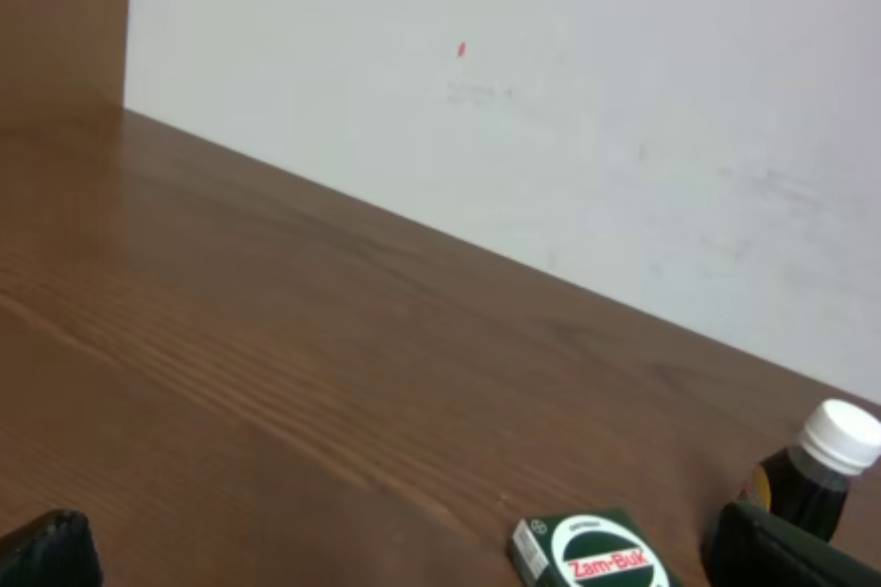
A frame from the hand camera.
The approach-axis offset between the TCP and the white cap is 15.8 cm.
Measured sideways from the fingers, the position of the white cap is 19.9 cm right.
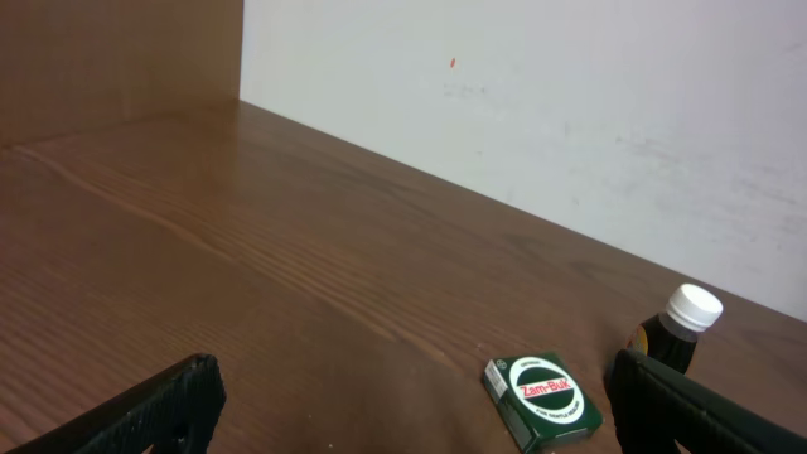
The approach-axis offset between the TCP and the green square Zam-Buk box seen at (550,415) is 12.2 cm.
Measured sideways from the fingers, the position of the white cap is 20.0 cm right.
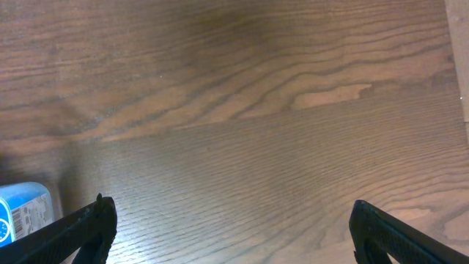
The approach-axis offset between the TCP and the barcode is 7.3 cm.
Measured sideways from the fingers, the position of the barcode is 17.5 cm left.
